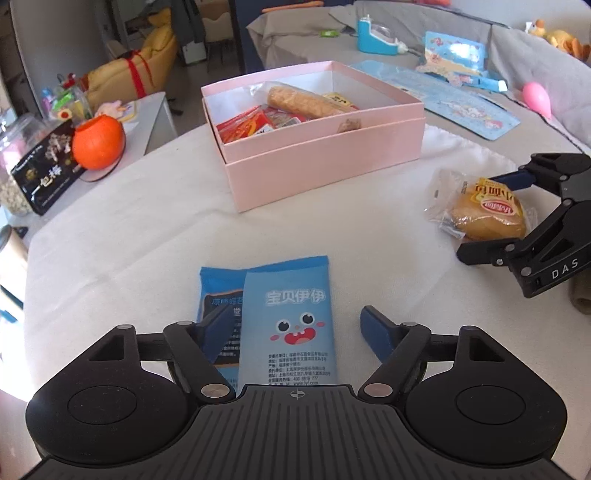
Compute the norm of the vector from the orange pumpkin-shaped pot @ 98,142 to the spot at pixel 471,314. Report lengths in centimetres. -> 75.9 cm.
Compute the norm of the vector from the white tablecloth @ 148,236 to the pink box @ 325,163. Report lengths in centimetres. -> 17.3 cm.
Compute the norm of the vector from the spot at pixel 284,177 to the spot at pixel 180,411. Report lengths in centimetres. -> 19.9 cm.
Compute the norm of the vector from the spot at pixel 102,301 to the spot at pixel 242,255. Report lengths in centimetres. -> 12.9 cm.
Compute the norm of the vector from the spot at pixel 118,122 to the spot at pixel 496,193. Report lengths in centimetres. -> 78.3 cm.
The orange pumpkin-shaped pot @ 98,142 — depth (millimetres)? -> 513 mm.
